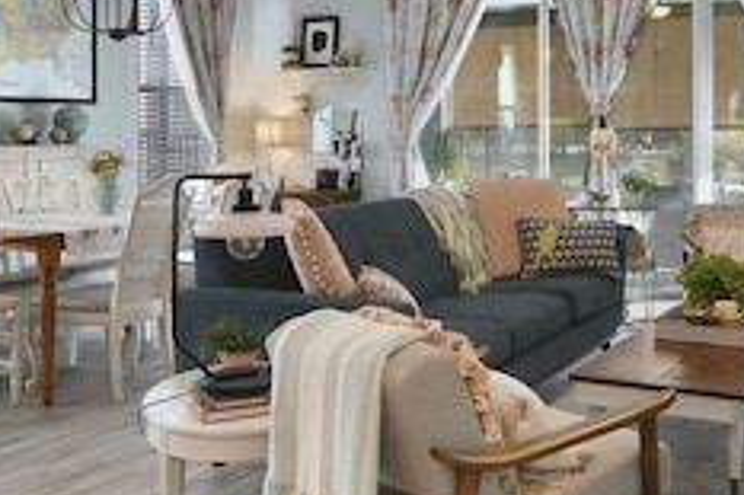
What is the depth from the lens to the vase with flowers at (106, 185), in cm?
551.6
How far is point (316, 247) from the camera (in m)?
3.637
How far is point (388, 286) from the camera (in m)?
3.725
